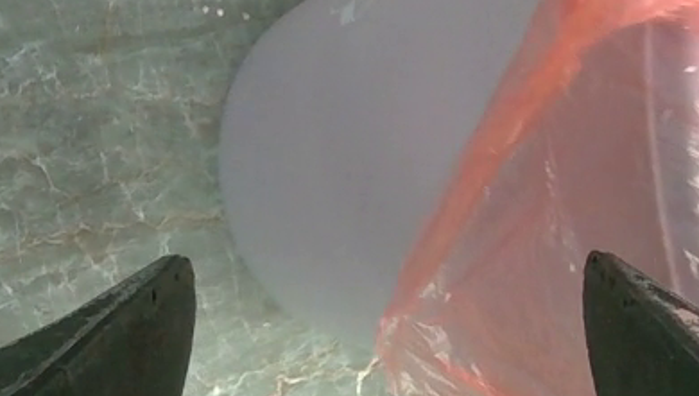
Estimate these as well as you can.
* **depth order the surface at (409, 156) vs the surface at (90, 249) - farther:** the surface at (90, 249)
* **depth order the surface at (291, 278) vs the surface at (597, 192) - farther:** the surface at (291, 278)
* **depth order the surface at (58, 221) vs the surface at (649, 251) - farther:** the surface at (58, 221)
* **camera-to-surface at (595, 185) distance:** 16 cm
